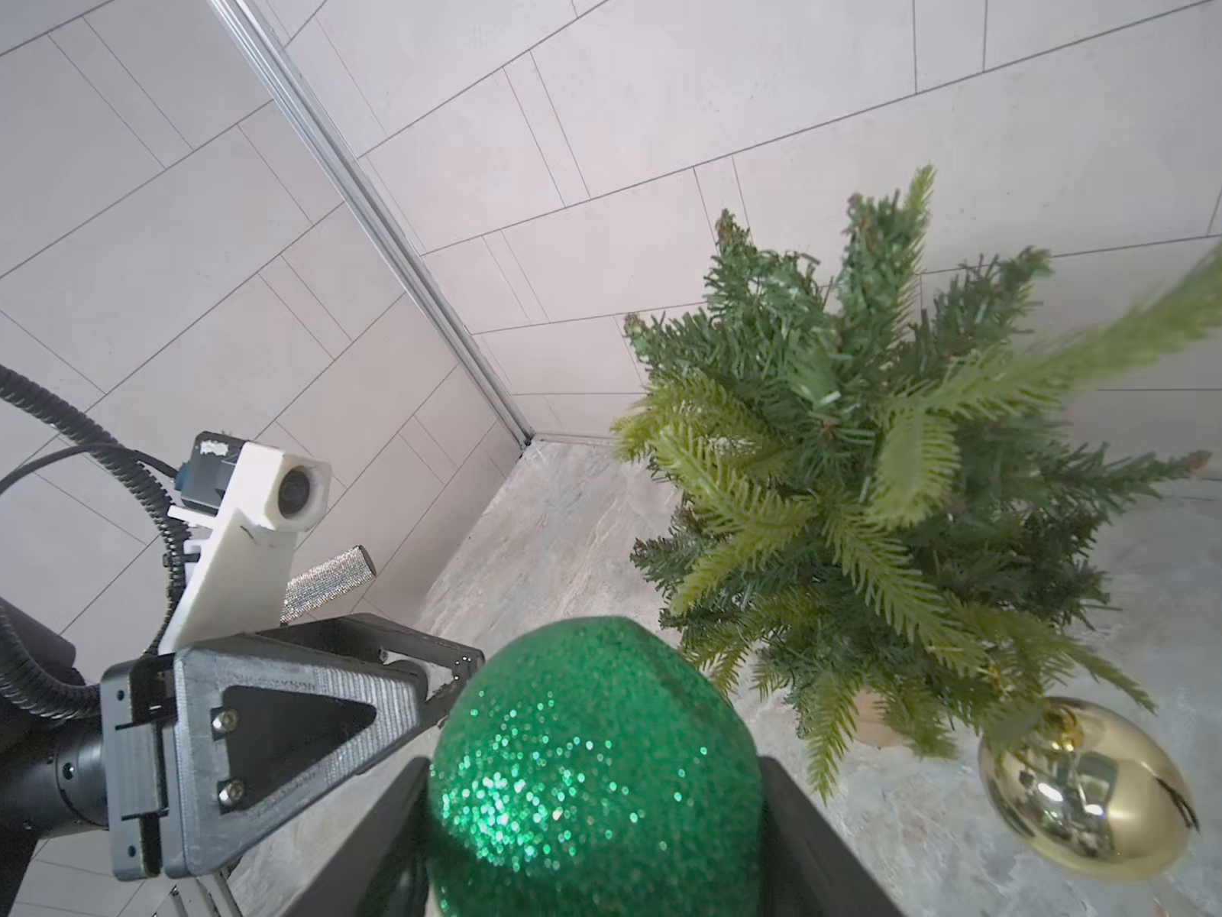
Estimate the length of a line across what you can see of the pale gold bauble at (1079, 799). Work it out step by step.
True size: about 5.6 cm
Edges: (1032, 847), (1146, 733)
Apparent size = sqrt((1146 - 1032)^2 + (847 - 733)^2) = 161 px
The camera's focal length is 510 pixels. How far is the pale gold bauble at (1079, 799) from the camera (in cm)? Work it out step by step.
Depth = focal length * true size / apparent size = 510 * 5.6 / 161 = 17.7 cm
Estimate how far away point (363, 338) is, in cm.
74.9
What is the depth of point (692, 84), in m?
0.423
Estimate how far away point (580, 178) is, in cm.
53.8
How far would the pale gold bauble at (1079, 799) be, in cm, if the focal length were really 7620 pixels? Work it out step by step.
Depth = focal length * true size / apparent size = 7620 * 5.6 / 161 = 265.0 cm
